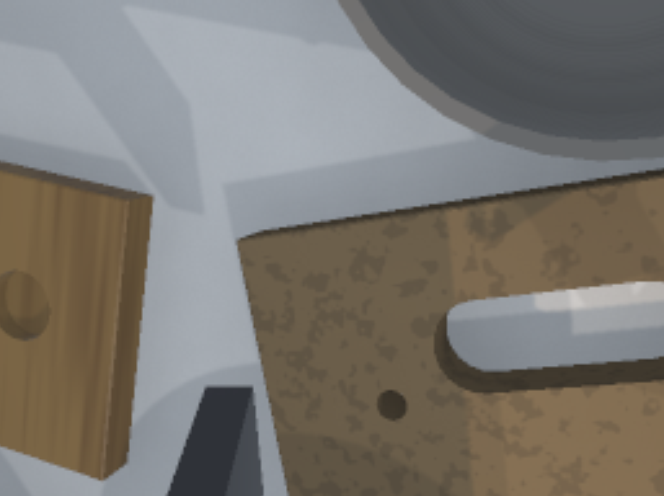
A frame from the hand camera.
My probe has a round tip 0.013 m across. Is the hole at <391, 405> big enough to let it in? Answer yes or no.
no

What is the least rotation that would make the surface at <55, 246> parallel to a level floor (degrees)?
0

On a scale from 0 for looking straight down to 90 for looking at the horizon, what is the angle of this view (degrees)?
23

